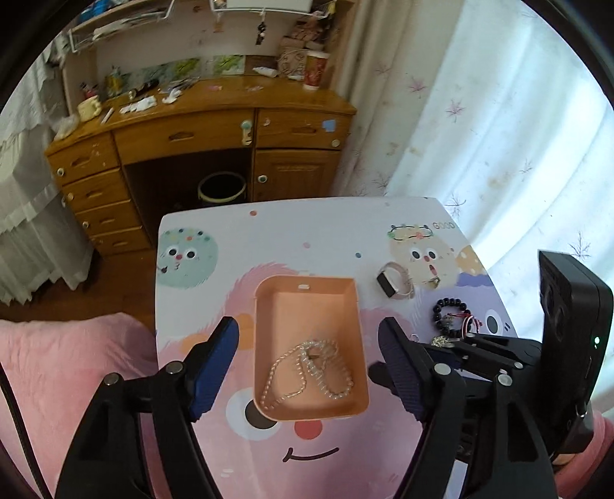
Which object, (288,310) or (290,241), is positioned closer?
(288,310)

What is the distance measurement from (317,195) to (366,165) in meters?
0.310

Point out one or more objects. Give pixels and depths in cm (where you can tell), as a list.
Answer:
- desk (307,234): 40.8 cm
- pearl necklace (320,380)
- orange tray (265,338): 28.4 cm

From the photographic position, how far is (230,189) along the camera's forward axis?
107.8 cm

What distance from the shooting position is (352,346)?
0.936 ft

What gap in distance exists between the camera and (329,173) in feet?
3.013

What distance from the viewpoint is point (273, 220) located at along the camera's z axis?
413 millimetres

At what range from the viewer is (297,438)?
226 mm

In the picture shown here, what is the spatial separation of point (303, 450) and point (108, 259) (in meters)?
1.267

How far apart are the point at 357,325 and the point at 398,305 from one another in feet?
0.376

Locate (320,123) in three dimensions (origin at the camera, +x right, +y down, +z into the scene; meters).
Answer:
(0.051, -0.470, 0.713)

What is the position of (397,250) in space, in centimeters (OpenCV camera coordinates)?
(17.5, -1.9, 42.6)

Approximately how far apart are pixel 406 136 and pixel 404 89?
149 mm

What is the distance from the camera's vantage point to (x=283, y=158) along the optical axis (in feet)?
2.635

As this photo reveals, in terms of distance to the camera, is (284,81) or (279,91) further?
(284,81)

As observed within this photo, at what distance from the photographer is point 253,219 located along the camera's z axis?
0.406 meters

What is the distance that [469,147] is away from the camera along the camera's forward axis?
43.4 cm

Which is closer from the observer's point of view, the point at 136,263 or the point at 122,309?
the point at 122,309
